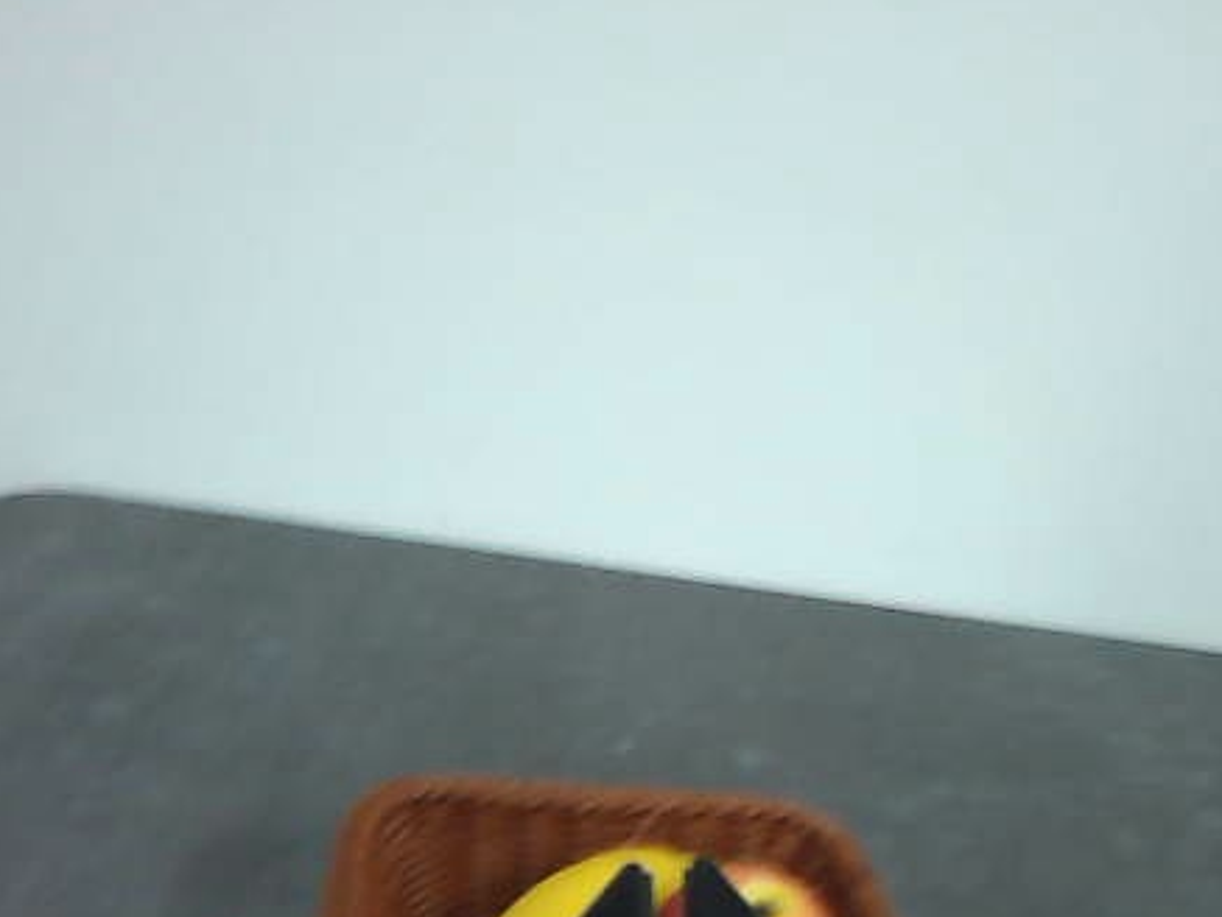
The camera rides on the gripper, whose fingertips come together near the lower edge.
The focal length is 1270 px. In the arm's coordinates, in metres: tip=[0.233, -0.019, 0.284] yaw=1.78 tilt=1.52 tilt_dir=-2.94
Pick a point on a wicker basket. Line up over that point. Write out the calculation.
Wicker basket: pixel (434, 856)
Where the gripper would land: below the image
Gap right in the image ≈ -0.051 m
Gap up in the image ≈ 0.284 m
Image right, in the arm's axes = (cos(yaw), sin(yaw)) = (cos(1.78), sin(1.78)) = (-0.208, 0.978)
Image up, in the arm's axes = (-sin(yaw), cos(yaw)) = (-0.978, -0.208)
Move = gap right × image right + gap up × image up = -0.051 × (-0.208, 0.978) + 0.284 × (-0.978, -0.208) = (-0.267, -0.109) m
Goal = tip + move = (0.233, -0.019) + (-0.267, -0.109) = (-0.034, -0.128) m
Length of the move = √((-0.267)² + (-0.109)²) = 0.288 m
Lined up already (within 0.02 m)? 0.288 ≥ 0.02, so no
